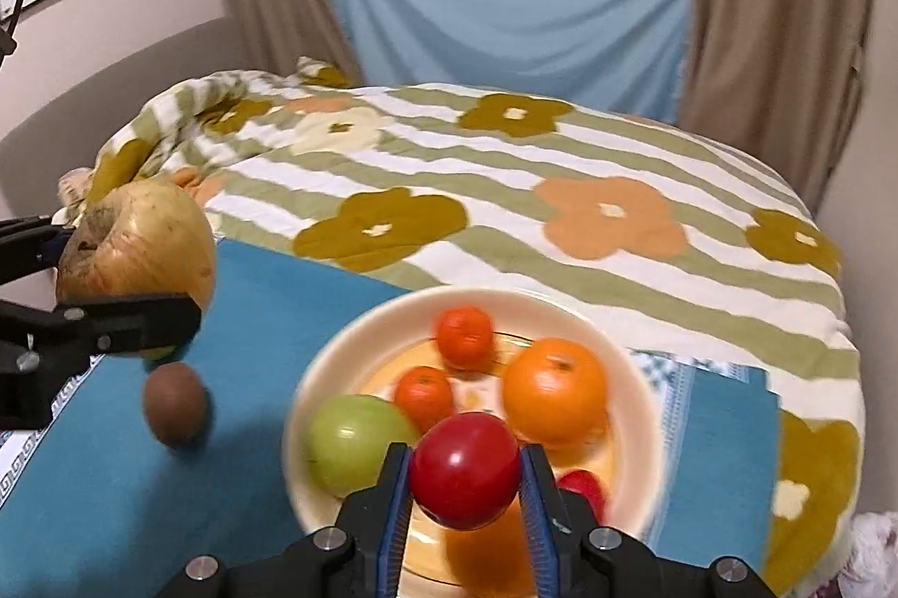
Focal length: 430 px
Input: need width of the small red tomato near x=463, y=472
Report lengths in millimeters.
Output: Best guess: 30 millimeters.
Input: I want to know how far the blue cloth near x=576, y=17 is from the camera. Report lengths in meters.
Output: It's roughly 1.016 meters from the lens.
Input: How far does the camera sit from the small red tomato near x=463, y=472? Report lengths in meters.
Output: Roughly 0.101 meters from the viewpoint.
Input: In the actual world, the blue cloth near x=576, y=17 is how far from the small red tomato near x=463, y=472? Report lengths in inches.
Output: Estimated: 57.8 inches.
